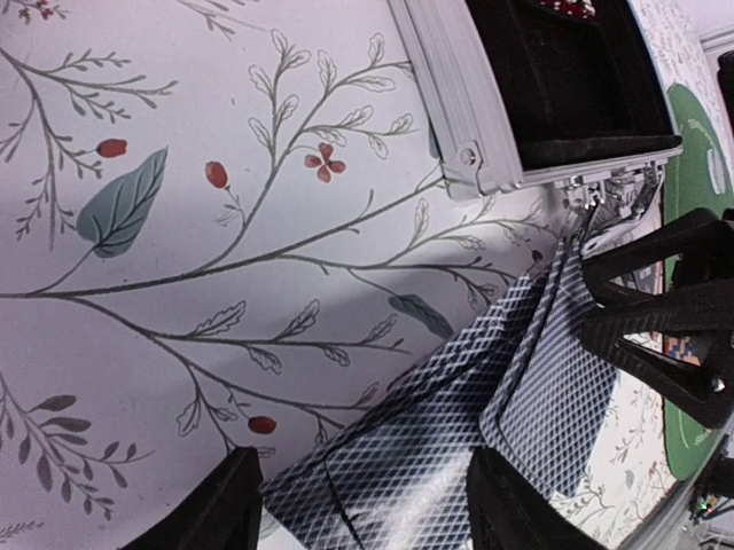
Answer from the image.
1. I need the actual distance from the spot at pixel (56, 401) to the spot at pixel (56, 73), not the on-screen one. Reply in plain English.
Looks like 0.091 m.
2. I need the actual distance from the spot at pixel (478, 226) to the spot at pixel (51, 319), not the on-screen one. Reply in plain English.
Looks like 0.143 m.
3. I need the actual distance from the spot at pixel (465, 138) to the spot at pixel (264, 425), not the on-screen one. Reply in plain English.
Looks like 0.109 m.
4. What's the depth of the spot at pixel (380, 342) in this frame? Reply in plain English.
0.122 m from the camera.
